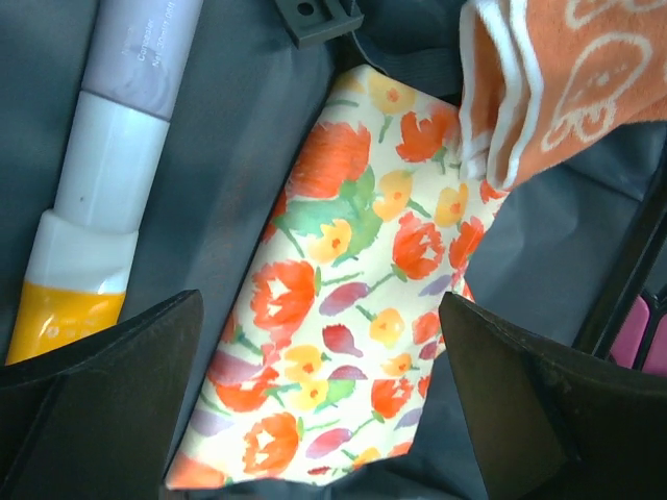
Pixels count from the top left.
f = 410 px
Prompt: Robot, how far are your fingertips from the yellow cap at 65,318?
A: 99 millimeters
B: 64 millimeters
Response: A

